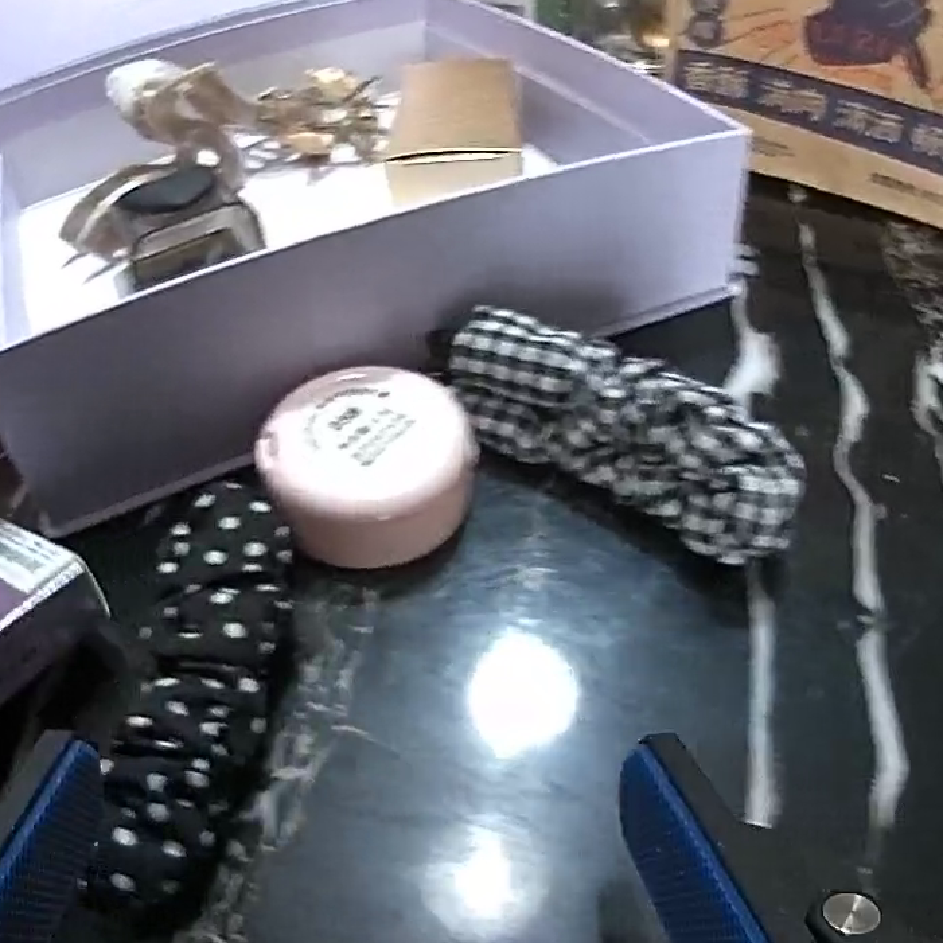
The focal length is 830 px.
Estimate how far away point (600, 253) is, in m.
0.215
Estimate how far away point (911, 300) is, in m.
0.237
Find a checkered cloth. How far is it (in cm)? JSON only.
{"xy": [658, 439], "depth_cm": 17.5}
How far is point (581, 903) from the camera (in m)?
0.136
